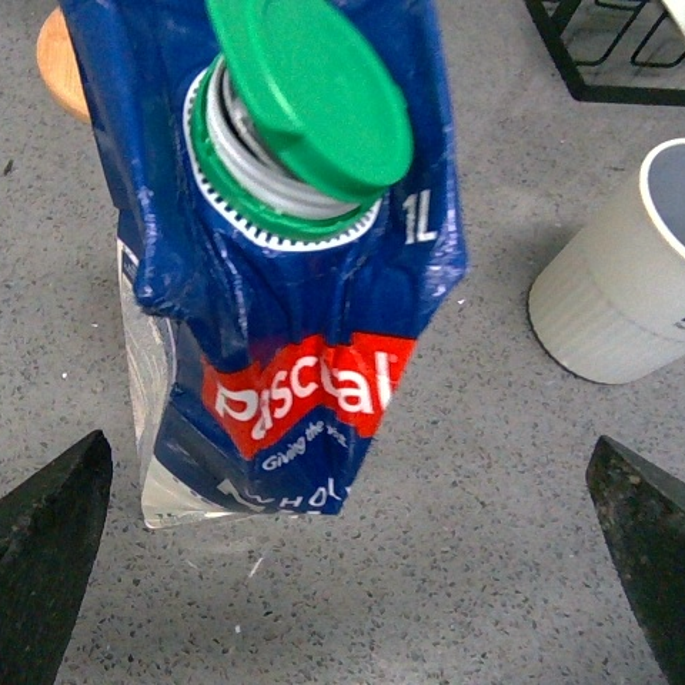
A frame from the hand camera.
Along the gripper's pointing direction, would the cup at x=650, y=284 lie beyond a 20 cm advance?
No
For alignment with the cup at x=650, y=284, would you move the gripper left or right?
Right
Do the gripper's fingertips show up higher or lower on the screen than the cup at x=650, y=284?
Lower
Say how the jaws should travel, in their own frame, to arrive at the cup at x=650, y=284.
Right by 13.4 cm / down by 2.4 cm / forward by 13.2 cm
